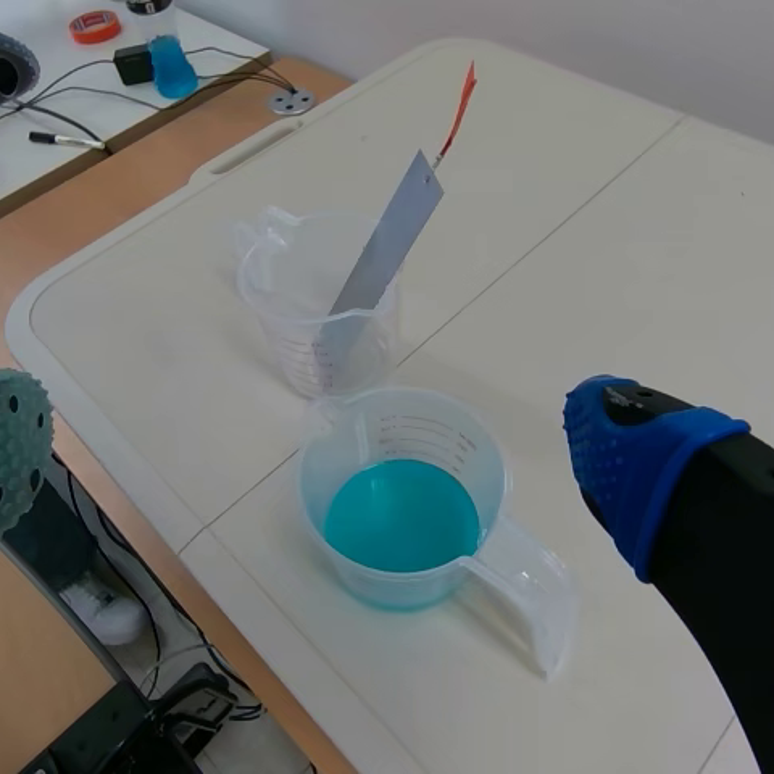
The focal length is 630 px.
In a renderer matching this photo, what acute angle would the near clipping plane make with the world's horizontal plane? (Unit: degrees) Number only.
35

